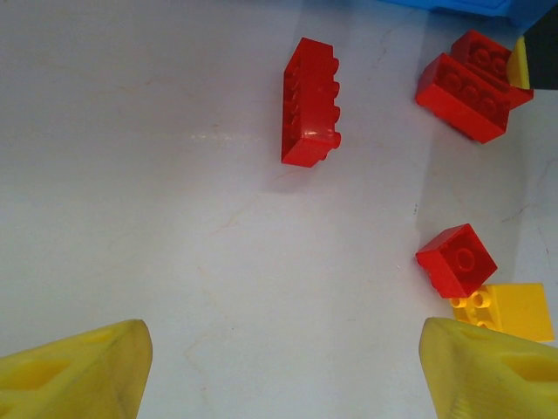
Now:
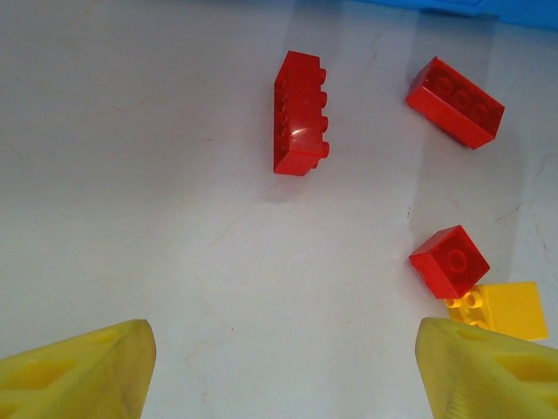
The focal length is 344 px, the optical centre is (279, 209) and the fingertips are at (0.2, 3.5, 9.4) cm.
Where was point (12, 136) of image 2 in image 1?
[10, 110]
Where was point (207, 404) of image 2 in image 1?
[207, 399]
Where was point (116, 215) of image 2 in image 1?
[116, 198]
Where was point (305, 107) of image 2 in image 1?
[317, 96]
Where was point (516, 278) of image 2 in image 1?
[521, 279]
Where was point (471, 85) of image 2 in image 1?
[479, 80]
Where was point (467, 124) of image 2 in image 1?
[476, 118]
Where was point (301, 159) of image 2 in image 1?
[311, 148]
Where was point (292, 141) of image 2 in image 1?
[303, 130]
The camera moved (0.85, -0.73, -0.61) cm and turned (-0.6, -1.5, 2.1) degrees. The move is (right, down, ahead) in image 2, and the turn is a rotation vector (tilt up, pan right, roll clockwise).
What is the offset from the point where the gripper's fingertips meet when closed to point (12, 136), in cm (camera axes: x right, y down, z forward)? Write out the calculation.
Match in image 1: (10, 110)
Lens distortion: small
Without the rotation = (10, 110) rotated by (0.6, 1.5, -2.1) degrees = (20, 118)
Parallax in y = 118 - 136 = -18 px
Pixels from centre = 118 - 209 = -91 px
Depth = (focal length · move down - pixels from centre · move ahead) / parallax = (344 · (-0.73) - (-91) · (-0.61)) / (-18) = (-251.12 - 55.51) / (-18) = -306.63 / (-18) = 17.0 cm
Right of the camera ≈ -13.4 cm
Down from the camera ≈ -3.6 cm
Offset = (right, down, depth) - fingertips = (-13.4, -3.6, 17.0) - (0.2, 3.5, 9.4) = (-13.6, -7.1, 7.6) cm
Between the fingers? no
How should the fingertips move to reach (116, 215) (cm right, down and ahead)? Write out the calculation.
Match in image 1: (116, 198)
Lens distortion: small
Without the rotation = (116, 198) rotated by (0.6, 1.5, -2.1) degrees = (126, 200)
Parallax in y = 200 - 215 = -15 px
Pixels from centre = 200 - 209 = -9 px
Depth = (focal length · move down - pixels from centre · move ahead) / parallax = (344 · (-0.73) - (-9) · (-0.61)) / (-15) = (-251.12 - 5.49) / (-15) = -256.61 / (-15) = 17.1 cm
Right of the camera = (x - centre x) · depth / focal length = (116 - 279) · 17.1 / 344 = -8.1 cm
Down from the camera = (y - centre y) · depth / focal length = (215 - 209) · 17.1 / 344 = 0.3 cm
Offset = (right, down, depth) - fingertips = (-8.1, 0.3, 17.1) - (0.2, 3.5, 9.4) = (-8.3, -3.2, 7.7) cm
Between the fingers? no
